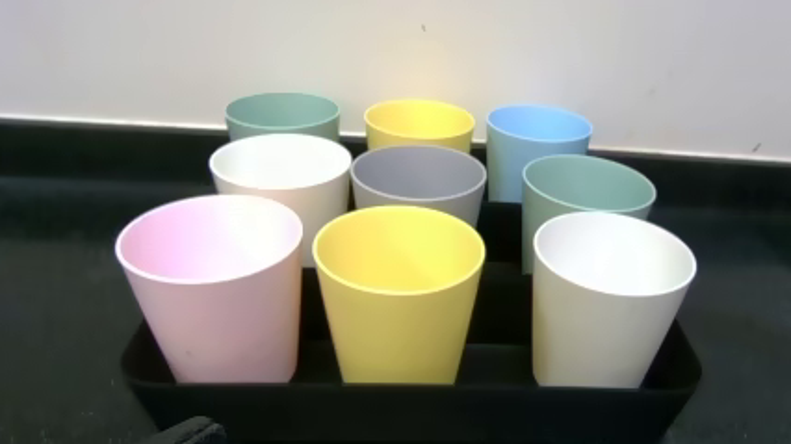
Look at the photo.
Query: Which way should the camera pan to push the pink cup near [208, 257] out of the frame as quickly as possible: right or left? Answer in JSON.
Result: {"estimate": "right"}
Query: Counting items across the picture from one side, which side, left or right, should you count from for the yellow cup near [398, 253] to be counted before the pink cup near [208, 257]? Answer in JSON.
Result: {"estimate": "right"}
